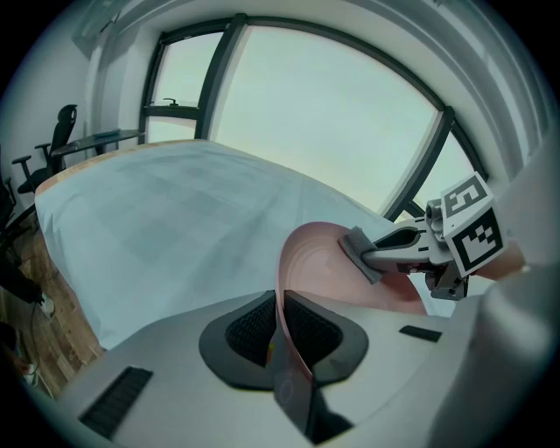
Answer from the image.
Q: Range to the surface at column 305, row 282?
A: The depth is 14.0 cm.
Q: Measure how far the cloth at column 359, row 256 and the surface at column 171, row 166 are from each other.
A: 43.8 cm
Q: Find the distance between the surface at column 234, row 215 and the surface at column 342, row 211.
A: I'd say 35.4 cm.
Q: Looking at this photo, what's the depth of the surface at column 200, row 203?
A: Somewhere near 18.7 cm.
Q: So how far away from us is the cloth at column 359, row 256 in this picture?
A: About 19.8 cm from the camera.
